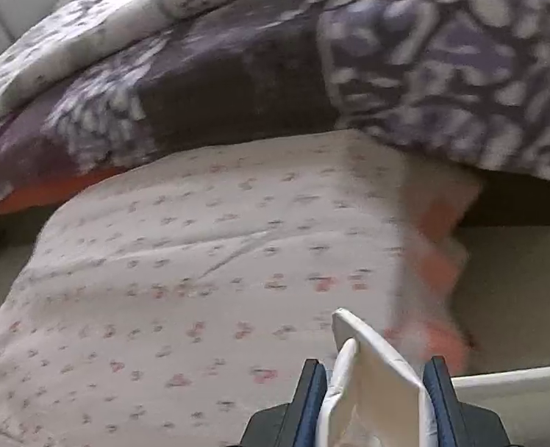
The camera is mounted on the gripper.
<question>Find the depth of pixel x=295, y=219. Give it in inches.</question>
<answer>Approximately 14.4 inches.</answer>
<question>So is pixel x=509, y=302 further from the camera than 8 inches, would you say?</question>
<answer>yes</answer>
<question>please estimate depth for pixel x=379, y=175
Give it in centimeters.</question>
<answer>Depth: 40.7 centimeters.</answer>
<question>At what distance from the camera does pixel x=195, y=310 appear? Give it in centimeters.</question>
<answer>Roughly 35.2 centimeters.</answer>
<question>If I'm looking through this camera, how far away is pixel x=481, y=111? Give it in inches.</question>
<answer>Looks like 14.4 inches.</answer>
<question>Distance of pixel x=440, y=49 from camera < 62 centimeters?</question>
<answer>yes</answer>
